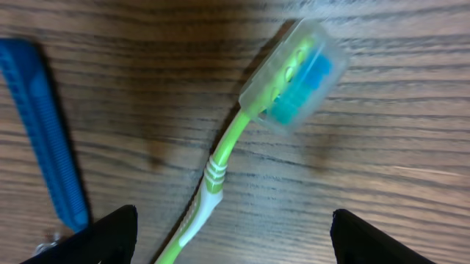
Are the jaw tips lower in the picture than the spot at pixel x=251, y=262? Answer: no
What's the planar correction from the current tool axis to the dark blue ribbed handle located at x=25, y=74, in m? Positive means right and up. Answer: [-0.074, 0.054]
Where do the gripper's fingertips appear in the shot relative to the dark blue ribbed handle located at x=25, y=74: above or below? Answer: below
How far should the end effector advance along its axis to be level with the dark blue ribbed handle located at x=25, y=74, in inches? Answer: 0.5
